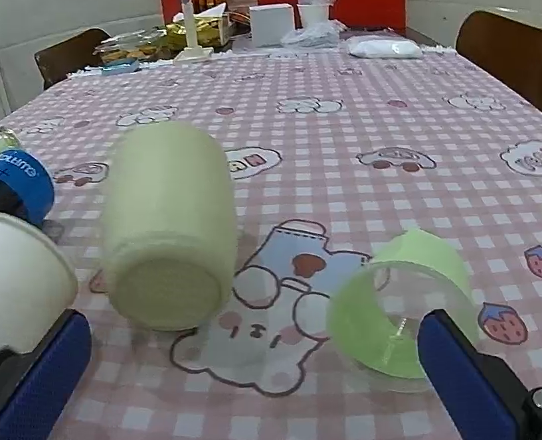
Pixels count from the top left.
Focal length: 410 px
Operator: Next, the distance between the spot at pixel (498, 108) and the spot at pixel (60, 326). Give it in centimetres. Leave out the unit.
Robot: 52.1
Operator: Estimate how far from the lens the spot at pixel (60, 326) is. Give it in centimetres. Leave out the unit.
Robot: 9.6
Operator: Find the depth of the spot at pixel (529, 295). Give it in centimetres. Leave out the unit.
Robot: 20.3
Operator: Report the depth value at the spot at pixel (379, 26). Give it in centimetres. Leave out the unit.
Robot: 99.8
